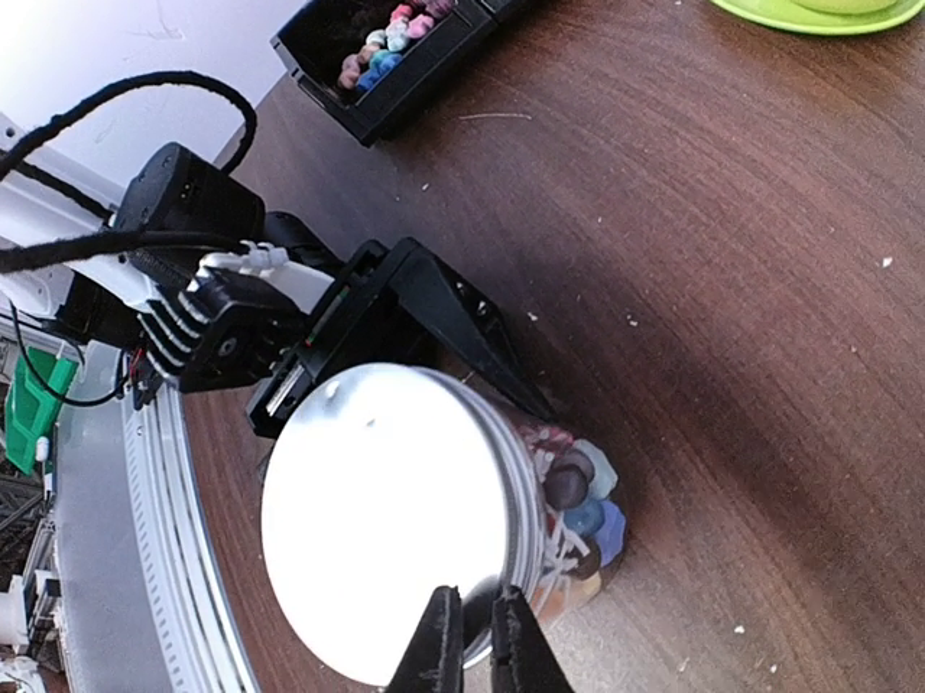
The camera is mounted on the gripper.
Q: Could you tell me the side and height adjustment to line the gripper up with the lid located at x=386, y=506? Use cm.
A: 2.2 cm to the left / 0.6 cm up.
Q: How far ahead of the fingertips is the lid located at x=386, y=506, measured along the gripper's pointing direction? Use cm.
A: Approx. 2.5 cm.
